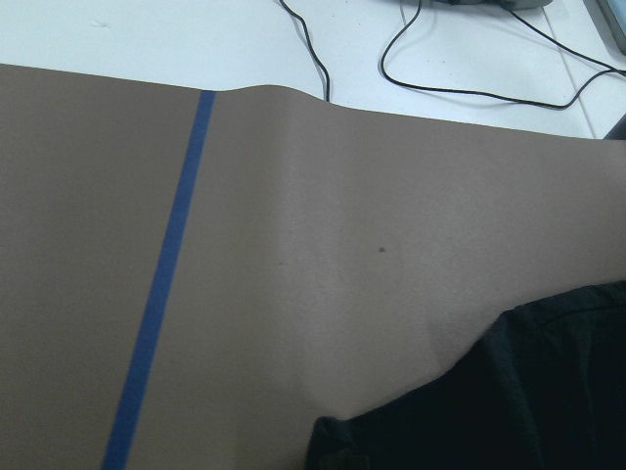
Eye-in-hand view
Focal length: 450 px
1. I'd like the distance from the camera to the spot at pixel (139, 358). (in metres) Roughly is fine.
The depth is 0.22 m.
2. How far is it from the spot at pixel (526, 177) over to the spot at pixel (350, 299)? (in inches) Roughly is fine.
Around 6 in, point to point.
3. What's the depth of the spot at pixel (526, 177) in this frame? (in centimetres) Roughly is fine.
It's roughly 32 cm from the lens.
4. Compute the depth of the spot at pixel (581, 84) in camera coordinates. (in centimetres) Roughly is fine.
57 cm from the camera.
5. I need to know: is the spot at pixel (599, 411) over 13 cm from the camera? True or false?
True.
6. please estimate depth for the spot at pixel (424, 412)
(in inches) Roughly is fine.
It's about 9 in away.
